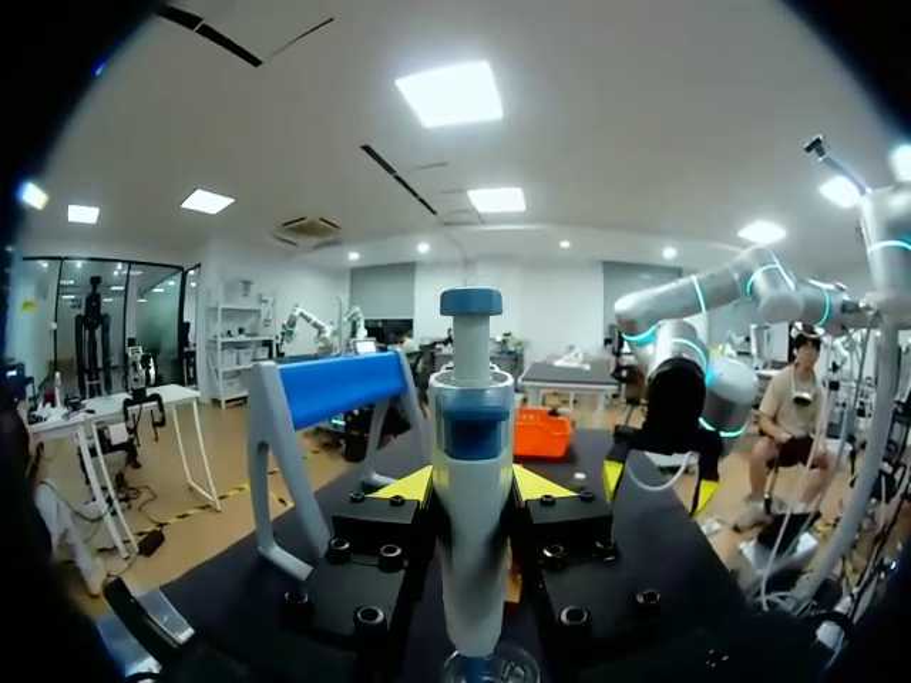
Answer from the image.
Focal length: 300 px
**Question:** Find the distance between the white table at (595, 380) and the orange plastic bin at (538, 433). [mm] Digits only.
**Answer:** 1538

